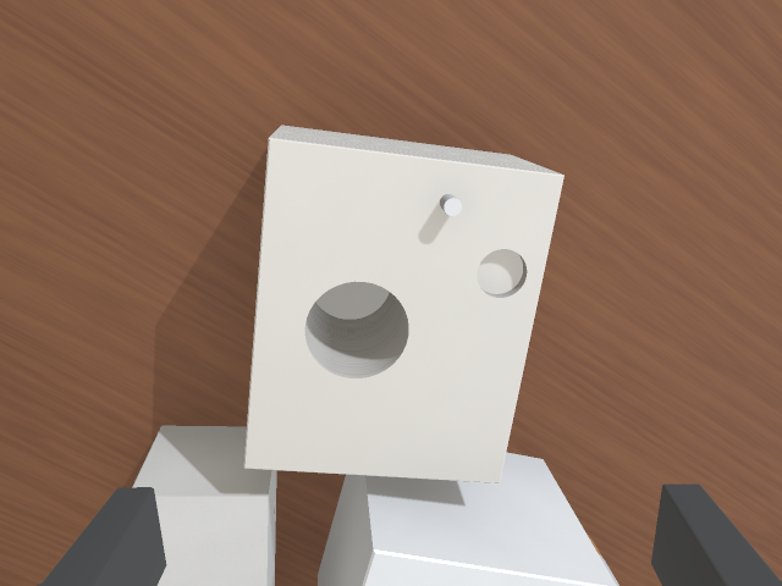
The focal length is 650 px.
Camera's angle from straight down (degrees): 19
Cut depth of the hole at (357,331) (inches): 2
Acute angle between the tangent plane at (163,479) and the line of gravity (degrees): 0
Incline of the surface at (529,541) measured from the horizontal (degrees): 90
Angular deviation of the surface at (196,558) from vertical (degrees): 90
